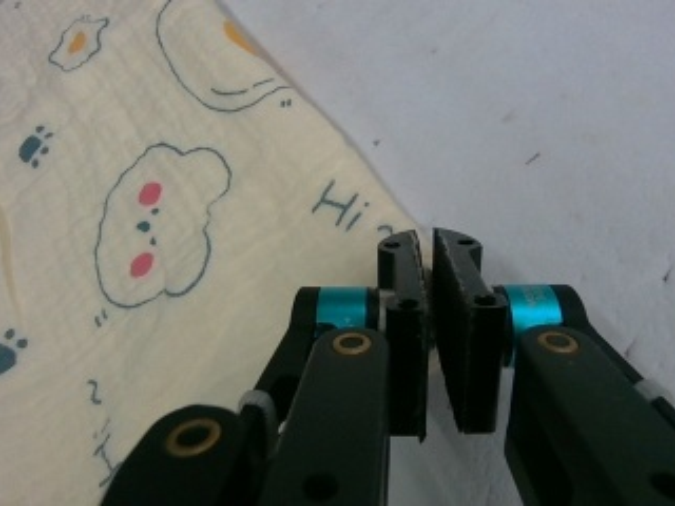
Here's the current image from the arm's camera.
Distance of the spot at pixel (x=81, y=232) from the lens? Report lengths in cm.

About 16.2 centimetres from the camera.

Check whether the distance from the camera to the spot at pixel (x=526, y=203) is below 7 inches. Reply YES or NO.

YES

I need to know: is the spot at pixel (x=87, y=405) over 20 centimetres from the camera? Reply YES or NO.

NO

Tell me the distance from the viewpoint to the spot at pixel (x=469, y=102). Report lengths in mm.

Its depth is about 128 millimetres.

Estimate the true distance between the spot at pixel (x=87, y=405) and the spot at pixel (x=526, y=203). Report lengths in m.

Straight line: 0.133 metres.

